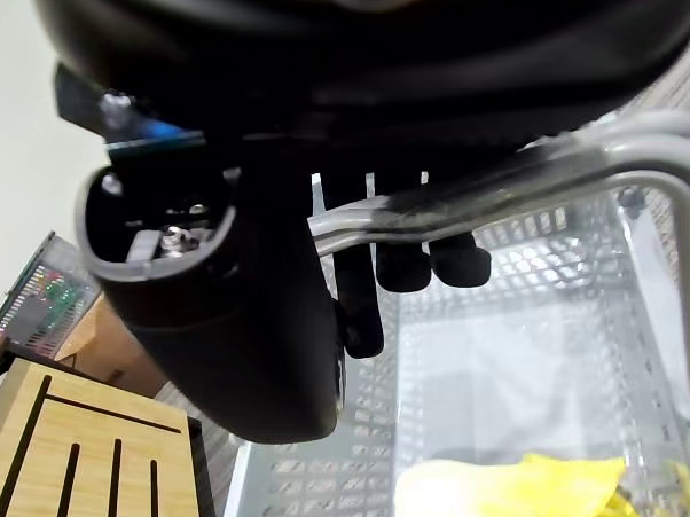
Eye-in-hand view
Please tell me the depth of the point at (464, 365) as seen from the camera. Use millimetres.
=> 346 millimetres
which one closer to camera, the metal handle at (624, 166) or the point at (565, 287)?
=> the metal handle at (624, 166)
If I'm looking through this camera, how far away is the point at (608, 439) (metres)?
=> 0.246 metres
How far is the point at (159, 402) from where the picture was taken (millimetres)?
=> 1074 millimetres
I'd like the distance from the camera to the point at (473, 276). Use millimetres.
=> 116 millimetres
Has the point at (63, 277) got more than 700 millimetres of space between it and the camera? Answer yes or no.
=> yes
